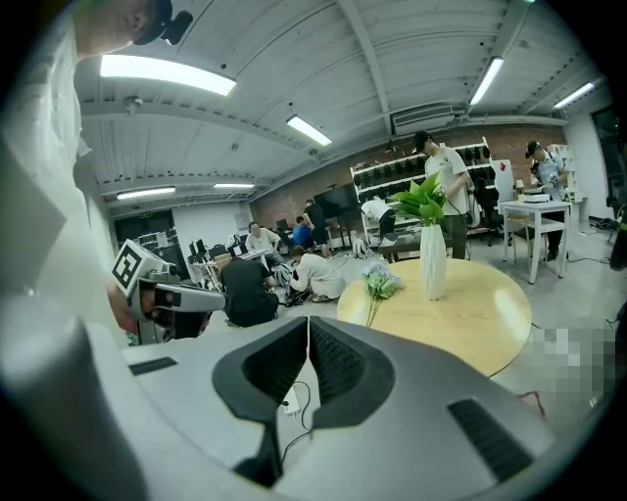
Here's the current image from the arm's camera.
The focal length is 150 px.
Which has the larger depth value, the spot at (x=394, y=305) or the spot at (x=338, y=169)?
The spot at (x=338, y=169) is farther.
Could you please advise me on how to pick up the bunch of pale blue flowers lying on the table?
Gently, by the stems.
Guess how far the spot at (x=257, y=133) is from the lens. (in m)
It's about 2.12 meters away.
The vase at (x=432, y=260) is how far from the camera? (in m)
Roughly 0.32 meters.
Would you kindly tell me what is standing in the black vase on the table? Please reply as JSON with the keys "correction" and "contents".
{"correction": "The vase is white, not black.", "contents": "green leafy stems"}
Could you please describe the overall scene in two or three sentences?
This is a busy indoor workspace with long ceiling lights and a brick wall at the back, seen through a wide, fisheye-like view. Several people are standing, sitting or crouching around the room, and some of them wear caps. In front of the gripper is a pale wooden table holding some flowers and greenery.
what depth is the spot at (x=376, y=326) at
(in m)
It's roughly 0.34 meters from the lens.
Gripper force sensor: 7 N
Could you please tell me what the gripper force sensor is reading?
7 N
